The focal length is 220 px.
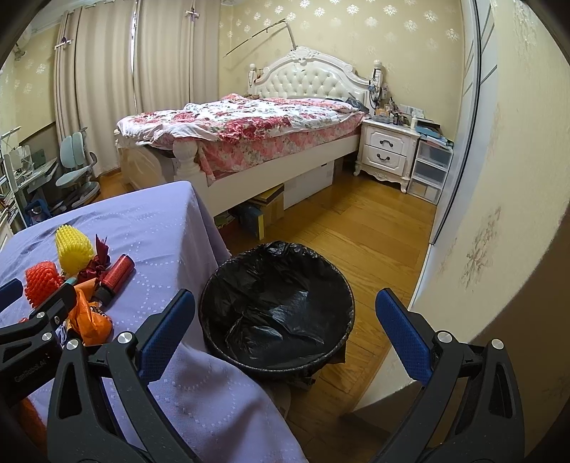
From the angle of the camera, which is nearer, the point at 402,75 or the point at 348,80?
the point at 402,75

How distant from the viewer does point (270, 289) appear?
450mm

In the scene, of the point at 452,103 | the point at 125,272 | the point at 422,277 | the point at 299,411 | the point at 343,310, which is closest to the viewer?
the point at 125,272

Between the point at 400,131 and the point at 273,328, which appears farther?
the point at 400,131

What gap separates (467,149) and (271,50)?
107.07 inches

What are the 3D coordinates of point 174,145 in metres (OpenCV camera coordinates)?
(-0.389, -0.297, 0.658)

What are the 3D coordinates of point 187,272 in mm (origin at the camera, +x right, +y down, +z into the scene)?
(-133, 58, 272)

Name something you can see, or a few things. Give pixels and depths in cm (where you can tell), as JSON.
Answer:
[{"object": "black-lined trash bin", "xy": [276, 306], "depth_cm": 43.4}, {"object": "yellow foam net", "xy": [73, 248]}, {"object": "wall", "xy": [506, 178]}]

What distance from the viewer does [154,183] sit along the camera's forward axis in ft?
3.62

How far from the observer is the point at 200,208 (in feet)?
1.53

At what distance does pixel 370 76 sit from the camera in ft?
5.67

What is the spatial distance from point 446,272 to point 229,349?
502 millimetres

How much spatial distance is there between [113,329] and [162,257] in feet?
0.38

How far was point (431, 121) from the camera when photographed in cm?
152.9

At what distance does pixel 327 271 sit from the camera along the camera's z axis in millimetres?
419

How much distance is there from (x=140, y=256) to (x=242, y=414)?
0.771 feet

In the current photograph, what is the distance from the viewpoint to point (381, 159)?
1.73 metres

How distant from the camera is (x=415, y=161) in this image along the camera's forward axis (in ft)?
5.18
